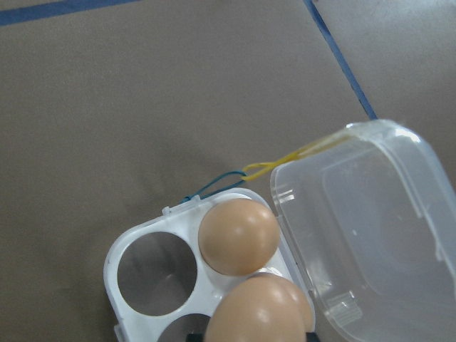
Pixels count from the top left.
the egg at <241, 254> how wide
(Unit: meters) 0.046
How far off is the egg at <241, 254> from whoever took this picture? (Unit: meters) 0.179
